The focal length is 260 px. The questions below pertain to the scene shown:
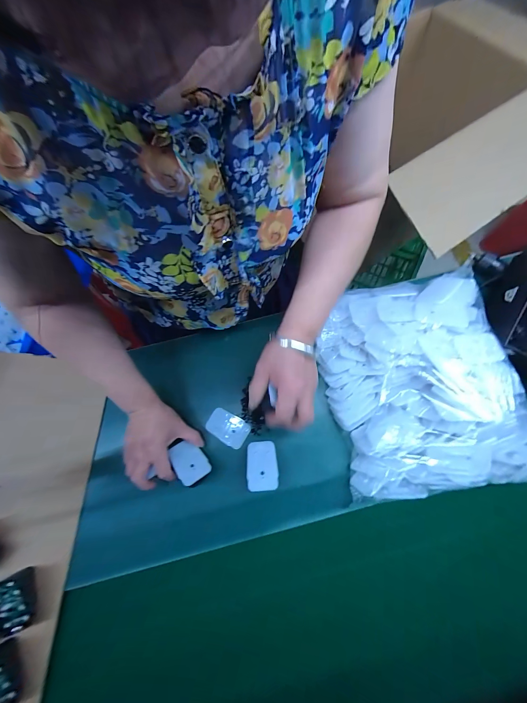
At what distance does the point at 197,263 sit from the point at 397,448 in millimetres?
349

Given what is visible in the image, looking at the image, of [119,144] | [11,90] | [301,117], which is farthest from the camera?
[301,117]

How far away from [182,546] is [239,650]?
152 millimetres

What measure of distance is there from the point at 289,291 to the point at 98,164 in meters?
0.49

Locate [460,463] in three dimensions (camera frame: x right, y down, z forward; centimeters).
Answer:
(25.2, 14.4, 33.3)

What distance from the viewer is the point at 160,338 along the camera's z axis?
50.9 centimetres

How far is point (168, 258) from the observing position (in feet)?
0.80

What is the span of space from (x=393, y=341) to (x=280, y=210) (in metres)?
0.27

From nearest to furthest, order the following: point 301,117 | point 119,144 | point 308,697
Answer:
1. point 119,144
2. point 301,117
3. point 308,697

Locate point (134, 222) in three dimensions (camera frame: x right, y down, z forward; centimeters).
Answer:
(-10.4, -10.3, 20.8)

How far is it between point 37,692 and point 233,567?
0.927ft

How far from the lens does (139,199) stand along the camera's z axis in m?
0.20

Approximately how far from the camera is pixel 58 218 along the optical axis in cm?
18.2

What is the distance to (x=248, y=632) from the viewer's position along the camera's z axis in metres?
0.37

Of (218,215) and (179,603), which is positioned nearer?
(218,215)

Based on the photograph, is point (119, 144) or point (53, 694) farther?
point (53, 694)

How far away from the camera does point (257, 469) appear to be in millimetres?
388

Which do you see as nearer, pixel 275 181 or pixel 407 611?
pixel 275 181

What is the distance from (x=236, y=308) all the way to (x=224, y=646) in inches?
18.90

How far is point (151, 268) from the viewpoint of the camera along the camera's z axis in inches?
9.70

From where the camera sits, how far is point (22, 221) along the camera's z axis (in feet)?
0.60

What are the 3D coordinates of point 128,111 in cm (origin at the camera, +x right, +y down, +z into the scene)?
(-8.0, -14.3, 15.5)

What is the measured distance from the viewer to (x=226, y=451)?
0.44 meters
